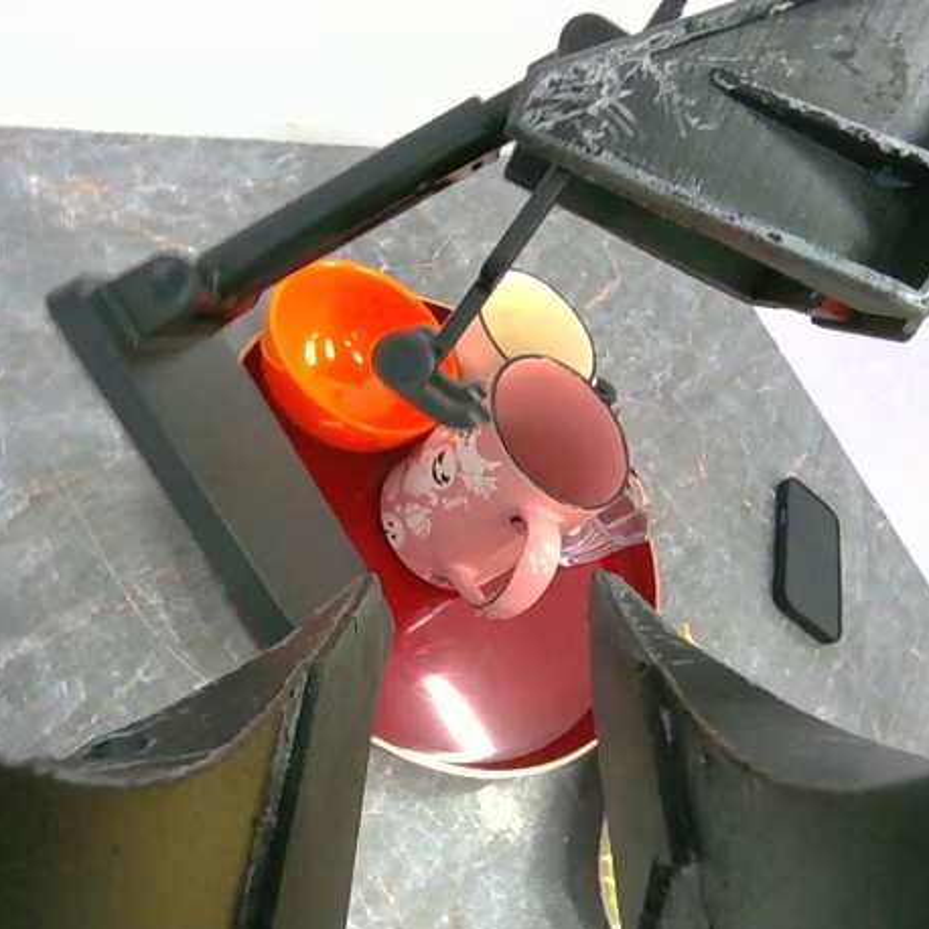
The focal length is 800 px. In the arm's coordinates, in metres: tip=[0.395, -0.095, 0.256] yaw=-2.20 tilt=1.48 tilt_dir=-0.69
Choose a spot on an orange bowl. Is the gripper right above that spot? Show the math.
Orange bowl: at (333, 309)
Going straight down, the gripper lands at: (164, 815)
Error right in the picture ≈ 0.023 m
Error up in the picture ≈ 0.262 m
Picture right, in the arm's axes = (cos(yaw), sin(yaw)) = (cos(-2.20), sin(-2.20)) = (-0.589, -0.808)
Picture up, in the arm's axes = (-sin(yaw), cos(yaw)) = (0.808, -0.589)
Move = error right * picture right + error up * picture up = 0.023 * (-0.589, -0.808) + 0.262 * (0.808, -0.589) = (0.198, -0.173) m
New position = tip + move = (0.395, -0.095) + (0.198, -0.173) = (0.593, -0.268) m
Distance to move = sqrt(0.198^2 + (-0.173)^2) = 0.263 m
Lined up (within 0.02 m)? 0.263 >= 0.02, so no
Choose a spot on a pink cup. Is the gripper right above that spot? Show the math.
Pink cup: at (483, 502)
Going straight down, the gripper lands at: (164, 815)
Error right in the picture ≈ 0.098 m
Error up in the picture ≈ 0.138 m
Picture right, in the arm's axes = (cos(yaw), sin(yaw)) = (cos(-2.20), sin(-2.20)) = (-0.589, -0.808)
Picture up, in the arm's axes = (-sin(yaw), cos(yaw)) = (0.808, -0.589)
Move = error right * picture right + error up * picture up = 0.098 * (-0.589, -0.808) + 0.138 * (0.808, -0.589) = (0.054, -0.160) m
New position = tip + move = (0.395, -0.095) + (0.054, -0.160) = (0.449, -0.255) m
Distance to move = sqrt(0.054^2 + (-0.160)^2) = 0.169 m
Lined up (within 0.02 m)? 0.169 >= 0.02, so no
